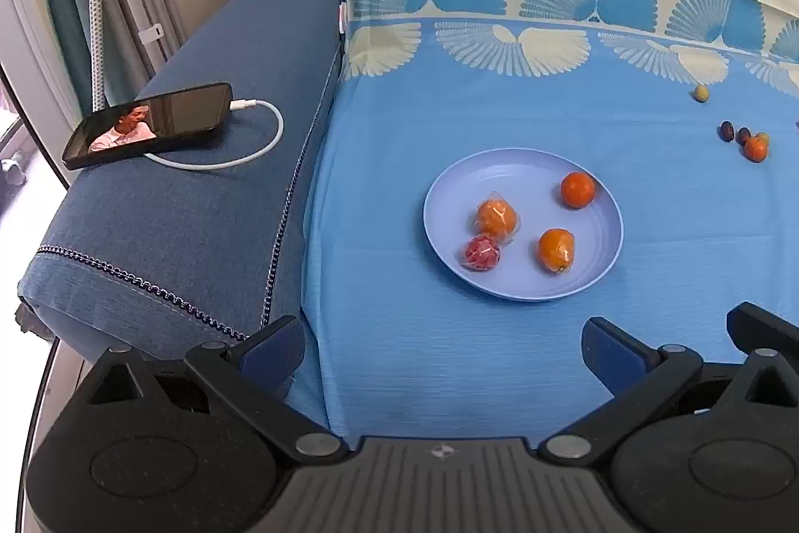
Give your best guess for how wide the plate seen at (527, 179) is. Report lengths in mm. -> 203
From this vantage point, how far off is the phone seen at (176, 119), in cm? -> 30.0
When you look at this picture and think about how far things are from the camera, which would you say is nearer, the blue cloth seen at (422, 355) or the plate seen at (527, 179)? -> blue cloth
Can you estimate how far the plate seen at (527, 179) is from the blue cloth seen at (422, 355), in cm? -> 23.6
